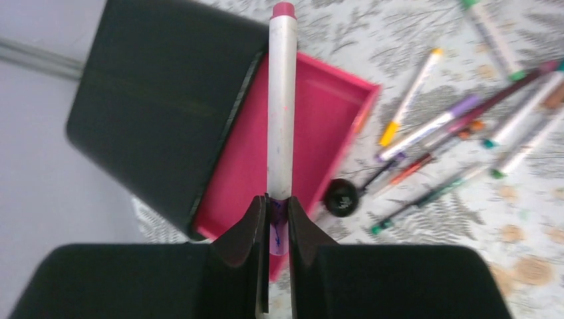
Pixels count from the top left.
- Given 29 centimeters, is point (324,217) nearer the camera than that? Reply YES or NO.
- NO.
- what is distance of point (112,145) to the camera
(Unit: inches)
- About 10.7 inches.
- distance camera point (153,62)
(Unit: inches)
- About 9.9 inches.
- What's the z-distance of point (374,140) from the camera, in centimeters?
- About 35.1 centimeters.
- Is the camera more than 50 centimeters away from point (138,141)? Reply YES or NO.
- NO.
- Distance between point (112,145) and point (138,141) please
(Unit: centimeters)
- About 3.6 centimeters.
